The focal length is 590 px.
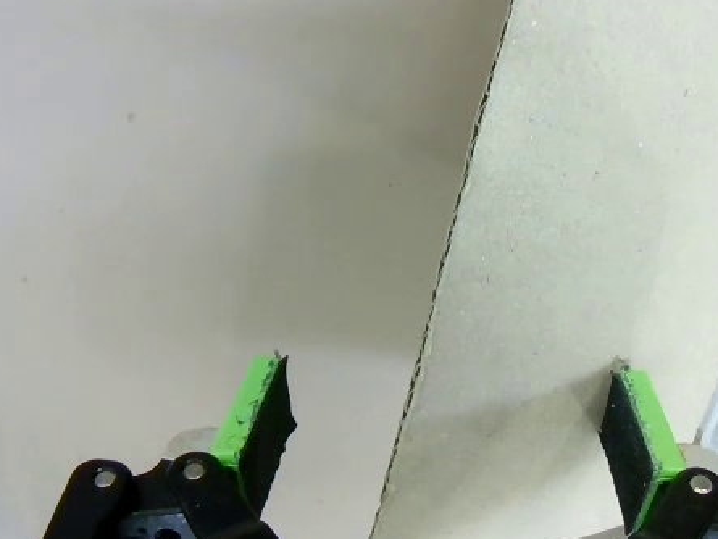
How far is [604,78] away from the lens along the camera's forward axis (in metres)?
0.116

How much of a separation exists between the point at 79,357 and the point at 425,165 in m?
0.197

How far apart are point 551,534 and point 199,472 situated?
106mm

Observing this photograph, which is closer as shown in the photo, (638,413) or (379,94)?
(638,413)

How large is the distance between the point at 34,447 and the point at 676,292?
0.323 metres

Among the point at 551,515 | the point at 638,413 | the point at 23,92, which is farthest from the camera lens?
the point at 23,92

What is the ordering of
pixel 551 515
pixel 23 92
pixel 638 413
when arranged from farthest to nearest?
pixel 23 92 → pixel 551 515 → pixel 638 413

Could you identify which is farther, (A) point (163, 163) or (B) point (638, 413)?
(A) point (163, 163)

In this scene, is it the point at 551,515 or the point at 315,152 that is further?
the point at 315,152

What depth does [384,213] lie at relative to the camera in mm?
263

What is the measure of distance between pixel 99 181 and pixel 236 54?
0.087 m

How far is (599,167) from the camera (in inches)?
4.78

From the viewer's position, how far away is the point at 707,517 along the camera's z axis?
85mm

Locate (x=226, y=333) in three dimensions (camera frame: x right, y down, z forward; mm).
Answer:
(-63, 31, 275)

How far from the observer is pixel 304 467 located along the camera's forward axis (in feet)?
0.971

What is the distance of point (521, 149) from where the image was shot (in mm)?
116

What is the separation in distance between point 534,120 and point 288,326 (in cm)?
18.4

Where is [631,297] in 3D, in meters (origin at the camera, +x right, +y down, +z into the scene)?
(0.067, 0.008, 0.134)

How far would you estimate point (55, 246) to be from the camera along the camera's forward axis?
10.27 inches

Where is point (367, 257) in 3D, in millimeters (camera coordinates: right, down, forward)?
(4, -5, 268)

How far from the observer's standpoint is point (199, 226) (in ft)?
0.857

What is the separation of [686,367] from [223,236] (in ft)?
0.649

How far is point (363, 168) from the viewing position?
25.7cm
